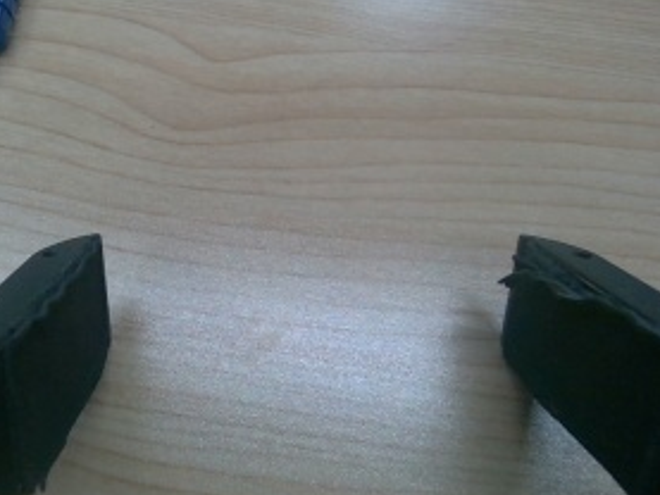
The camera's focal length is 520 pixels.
How much more remote from the camera is the point at (55,208) than the point at (86,277)?
35 mm.

How much more remote from the camera is the point at (63,153) than the point at (110,474)?
29 mm.

How much more remote from the camera is the point at (432,103) than the point at (613,339)?
64 mm.

I want to know how far the point at (634,474) is from the camera.
71 mm.

Now find how far the point at (634,474) is from the point at (63,153).
123 mm.

